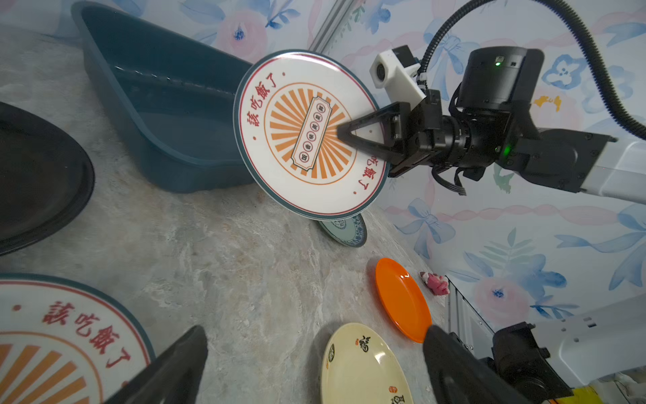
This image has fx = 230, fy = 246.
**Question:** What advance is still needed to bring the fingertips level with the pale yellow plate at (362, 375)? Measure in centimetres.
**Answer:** Roughly 10.5 centimetres.

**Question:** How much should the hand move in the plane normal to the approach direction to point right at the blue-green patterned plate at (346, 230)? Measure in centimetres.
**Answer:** Right by 5.7 centimetres, then down by 16.3 centimetres.

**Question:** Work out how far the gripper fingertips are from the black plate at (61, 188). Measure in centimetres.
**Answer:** Roughly 24.8 centimetres.

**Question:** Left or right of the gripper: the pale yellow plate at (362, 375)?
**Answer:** Right.

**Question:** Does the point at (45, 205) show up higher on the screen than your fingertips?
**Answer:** Yes.

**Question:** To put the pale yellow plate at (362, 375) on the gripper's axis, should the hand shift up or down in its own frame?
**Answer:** Down.

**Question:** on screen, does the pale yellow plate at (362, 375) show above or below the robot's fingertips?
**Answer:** Below.

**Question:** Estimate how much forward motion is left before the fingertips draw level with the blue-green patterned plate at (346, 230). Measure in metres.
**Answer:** Roughly 0.327 metres.

